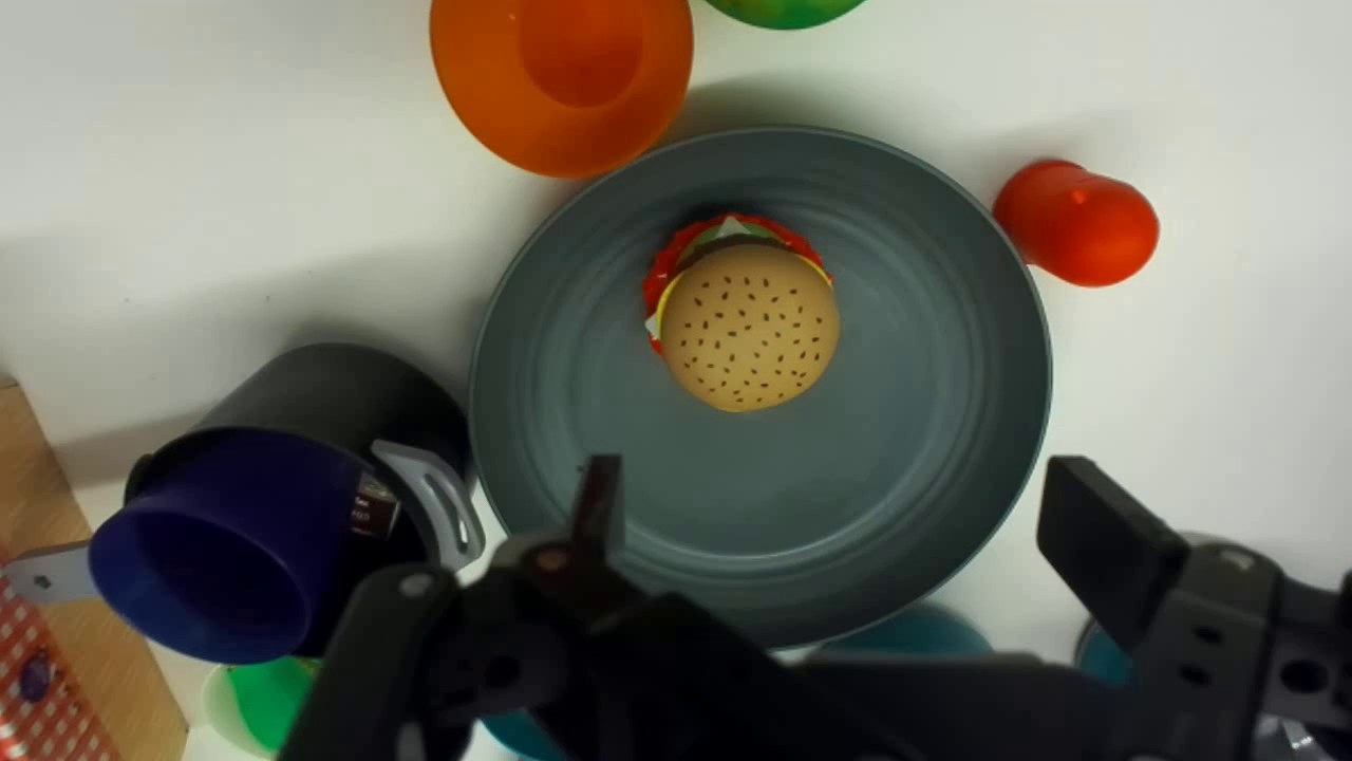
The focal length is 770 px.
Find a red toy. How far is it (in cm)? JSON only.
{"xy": [1078, 221], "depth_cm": 28.6}
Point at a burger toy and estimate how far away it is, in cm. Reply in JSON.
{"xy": [750, 329], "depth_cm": 28.0}
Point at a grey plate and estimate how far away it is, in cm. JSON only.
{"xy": [898, 455], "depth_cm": 38.0}
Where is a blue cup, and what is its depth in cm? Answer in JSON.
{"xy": [210, 550], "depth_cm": 31.5}
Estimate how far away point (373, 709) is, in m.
0.086
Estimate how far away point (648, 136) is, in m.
0.248
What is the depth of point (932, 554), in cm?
38.0
